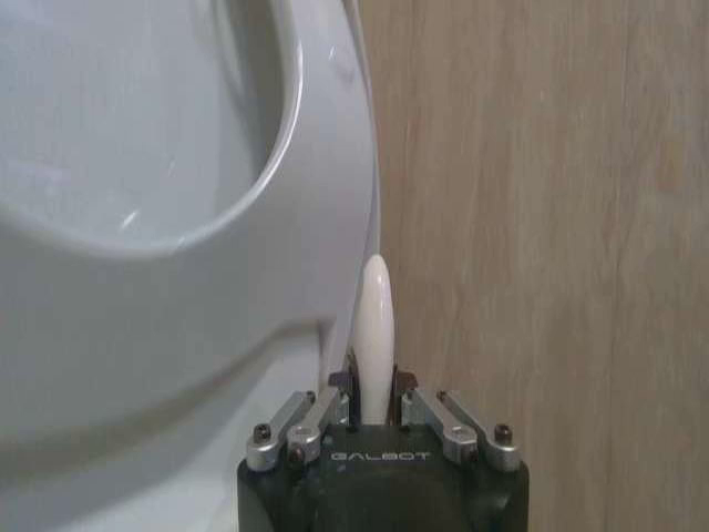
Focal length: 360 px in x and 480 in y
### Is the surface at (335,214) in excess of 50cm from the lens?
No

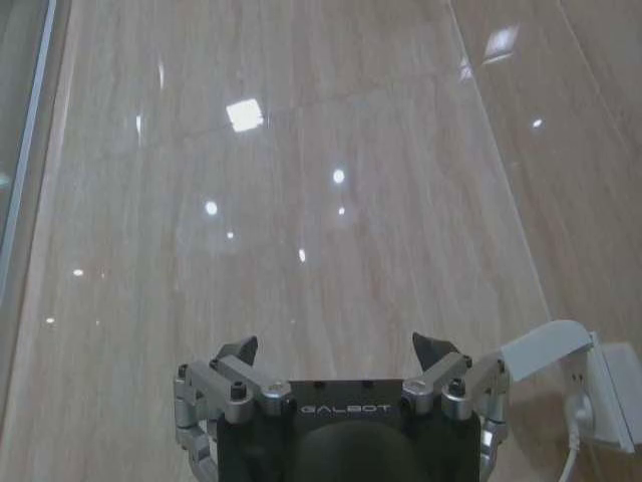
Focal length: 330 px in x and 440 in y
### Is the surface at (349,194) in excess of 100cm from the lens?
No

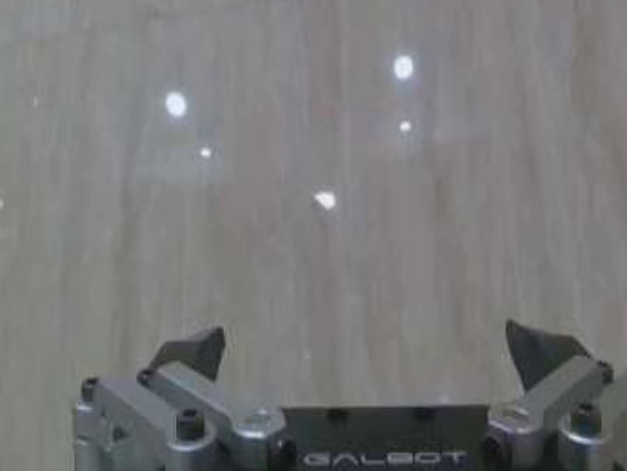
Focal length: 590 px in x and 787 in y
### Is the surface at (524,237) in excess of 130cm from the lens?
No

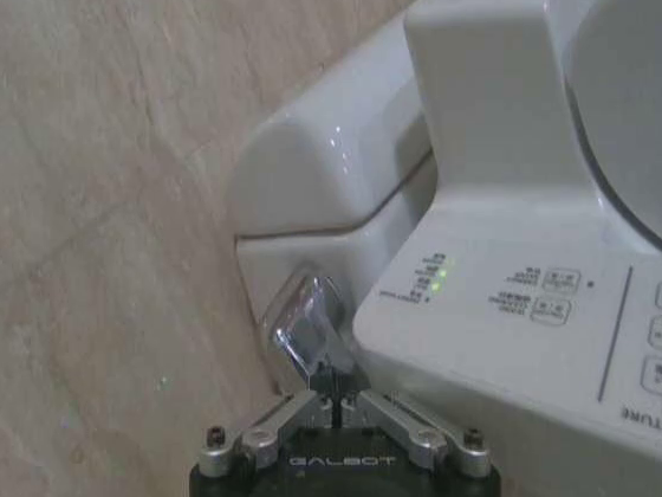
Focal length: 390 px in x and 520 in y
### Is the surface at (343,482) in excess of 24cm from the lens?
No

